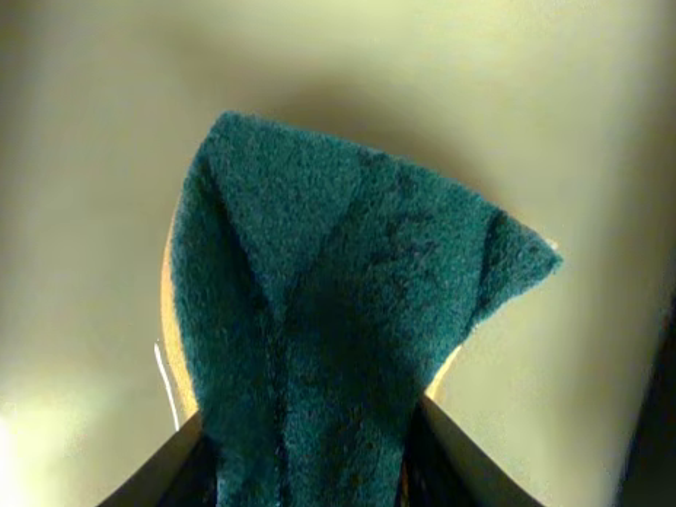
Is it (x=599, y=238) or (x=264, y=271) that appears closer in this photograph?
(x=264, y=271)

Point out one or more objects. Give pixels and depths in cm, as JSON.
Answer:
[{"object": "dark green sponge", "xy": [321, 327], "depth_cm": 9.0}]

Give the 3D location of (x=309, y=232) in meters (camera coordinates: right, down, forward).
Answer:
(-0.006, -0.004, 0.092)

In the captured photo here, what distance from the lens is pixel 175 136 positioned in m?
0.10

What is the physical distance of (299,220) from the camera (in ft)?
0.30

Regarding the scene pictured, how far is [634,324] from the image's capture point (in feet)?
0.38

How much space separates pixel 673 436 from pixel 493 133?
81 millimetres

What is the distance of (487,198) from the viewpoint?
0.358 ft

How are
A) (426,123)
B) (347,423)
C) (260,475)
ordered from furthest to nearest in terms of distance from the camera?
(426,123), (347,423), (260,475)

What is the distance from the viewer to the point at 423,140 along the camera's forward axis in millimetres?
106

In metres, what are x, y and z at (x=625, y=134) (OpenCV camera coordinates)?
(0.066, -0.027, 0.110)

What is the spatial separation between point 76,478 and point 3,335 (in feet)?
0.12

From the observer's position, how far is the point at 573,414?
117 millimetres

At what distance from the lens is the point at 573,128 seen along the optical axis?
0.11m

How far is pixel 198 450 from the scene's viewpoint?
6.9 centimetres

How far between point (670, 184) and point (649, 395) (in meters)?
0.05

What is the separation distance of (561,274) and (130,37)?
0.362 feet
